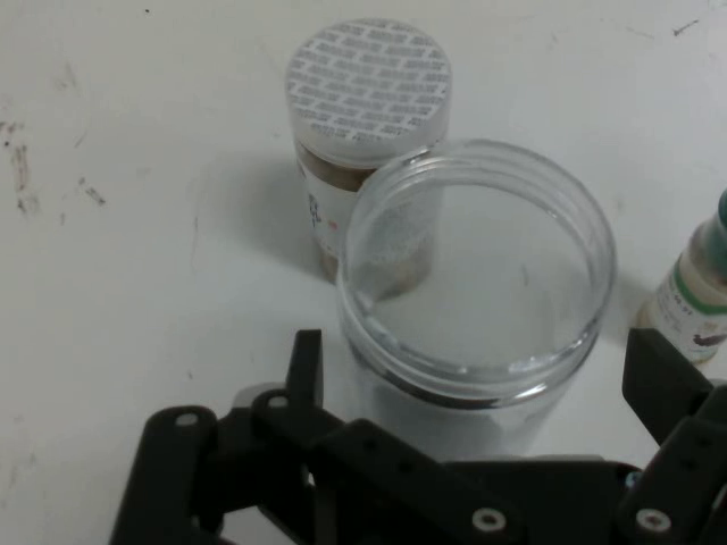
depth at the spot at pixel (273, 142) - 39.6 centimetres
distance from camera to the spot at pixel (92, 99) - 41.7 centimetres
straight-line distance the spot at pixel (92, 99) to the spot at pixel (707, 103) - 36.2 centimetres
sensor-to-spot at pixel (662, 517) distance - 9.7 centimetres
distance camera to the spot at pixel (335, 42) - 27.0 centimetres
